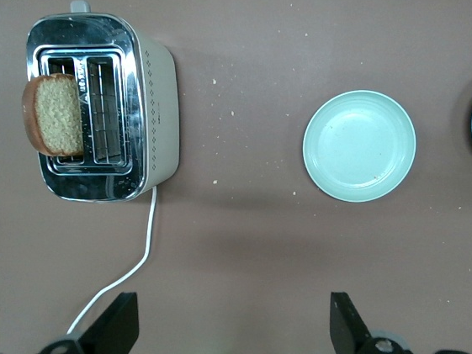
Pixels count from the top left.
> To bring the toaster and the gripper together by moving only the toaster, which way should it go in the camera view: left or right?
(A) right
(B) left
(A)
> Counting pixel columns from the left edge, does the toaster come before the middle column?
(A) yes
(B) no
(A)
